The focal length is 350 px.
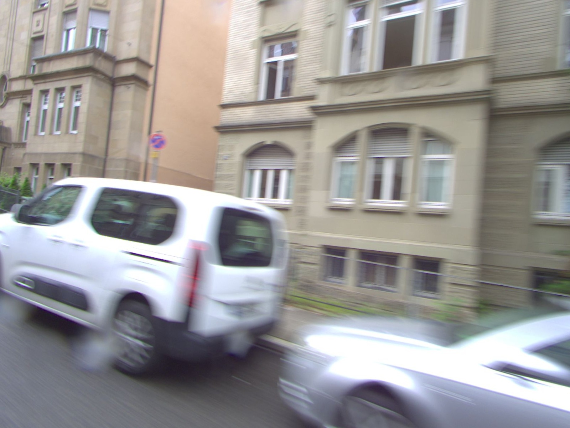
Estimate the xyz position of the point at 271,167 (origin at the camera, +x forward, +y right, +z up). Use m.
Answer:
(11.81, -0.44, 1.47)

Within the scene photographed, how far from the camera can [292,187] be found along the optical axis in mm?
11346

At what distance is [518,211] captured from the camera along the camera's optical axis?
7.91 metres

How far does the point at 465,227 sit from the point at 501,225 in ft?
4.49

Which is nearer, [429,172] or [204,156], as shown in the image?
[429,172]

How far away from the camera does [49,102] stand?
16136mm

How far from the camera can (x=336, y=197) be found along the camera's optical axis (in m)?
9.58

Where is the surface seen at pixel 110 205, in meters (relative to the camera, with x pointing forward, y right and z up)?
(4.05, -1.92, 0.09)

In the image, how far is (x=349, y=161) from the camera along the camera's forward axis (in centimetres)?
938

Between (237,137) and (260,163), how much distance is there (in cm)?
127

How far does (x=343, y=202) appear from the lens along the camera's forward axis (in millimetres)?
9344

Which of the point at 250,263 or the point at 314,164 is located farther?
the point at 314,164

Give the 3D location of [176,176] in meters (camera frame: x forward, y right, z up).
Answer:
(17.33, -5.15, 1.72)

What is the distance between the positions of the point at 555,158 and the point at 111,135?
15.8 metres

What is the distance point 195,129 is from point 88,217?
15.2 m

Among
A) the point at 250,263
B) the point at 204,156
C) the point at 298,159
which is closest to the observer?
the point at 250,263

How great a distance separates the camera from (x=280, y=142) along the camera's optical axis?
11.4m

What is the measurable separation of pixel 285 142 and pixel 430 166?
4.71 meters

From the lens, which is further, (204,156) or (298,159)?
(204,156)

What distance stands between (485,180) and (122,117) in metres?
14.0

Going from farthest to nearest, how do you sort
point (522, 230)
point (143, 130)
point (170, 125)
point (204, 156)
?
1. point (204, 156)
2. point (170, 125)
3. point (143, 130)
4. point (522, 230)

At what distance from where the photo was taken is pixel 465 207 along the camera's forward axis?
7495mm

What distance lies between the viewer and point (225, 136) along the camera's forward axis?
41.4 ft
